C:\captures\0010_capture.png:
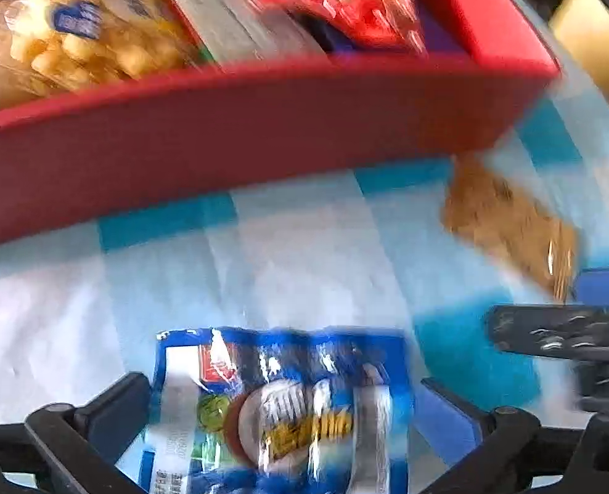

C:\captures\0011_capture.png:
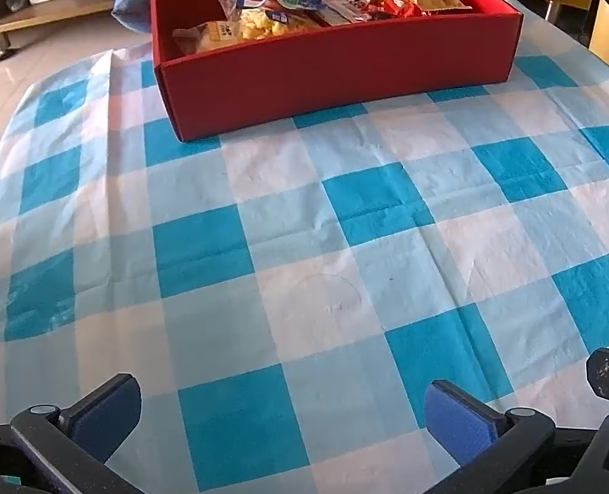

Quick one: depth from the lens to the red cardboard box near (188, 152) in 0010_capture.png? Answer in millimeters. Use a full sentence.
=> The camera is separated from the red cardboard box near (188, 152) in 0010_capture.png by 147 mm.
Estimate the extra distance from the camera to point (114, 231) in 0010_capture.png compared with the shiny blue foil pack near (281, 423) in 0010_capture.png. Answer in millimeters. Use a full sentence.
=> The difference in camera distance, point (114, 231) in 0010_capture.png minus the shiny blue foil pack near (281, 423) in 0010_capture.png, is 29 mm.
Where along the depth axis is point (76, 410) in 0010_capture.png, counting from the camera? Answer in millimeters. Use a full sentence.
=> The camera sees point (76, 410) in 0010_capture.png at a depth of 93 mm.
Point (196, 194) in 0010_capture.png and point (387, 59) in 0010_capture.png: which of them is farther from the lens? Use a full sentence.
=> Out of point (196, 194) in 0010_capture.png and point (387, 59) in 0010_capture.png, the one further from the camera is point (196, 194) in 0010_capture.png.
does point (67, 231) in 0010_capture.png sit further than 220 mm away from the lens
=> no
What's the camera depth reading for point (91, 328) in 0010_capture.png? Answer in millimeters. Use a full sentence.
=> The distance between the camera and point (91, 328) in 0010_capture.png comes out to 150 mm.
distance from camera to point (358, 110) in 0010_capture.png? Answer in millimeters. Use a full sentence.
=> From the lens, point (358, 110) in 0010_capture.png is about 153 mm away.
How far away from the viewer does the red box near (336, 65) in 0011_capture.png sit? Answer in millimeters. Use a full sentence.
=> The camera is separated from the red box near (336, 65) in 0011_capture.png by 314 mm.
